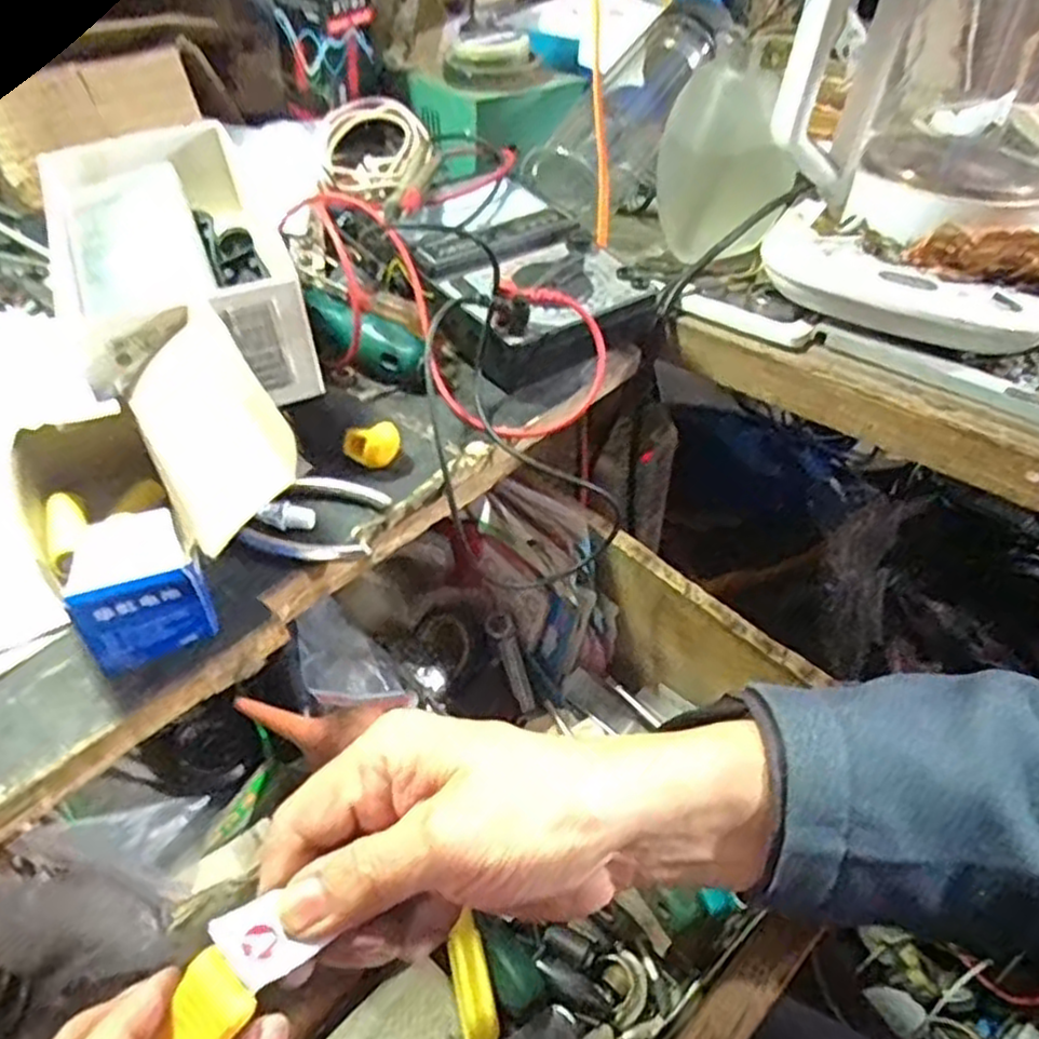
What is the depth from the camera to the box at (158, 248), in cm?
40.8
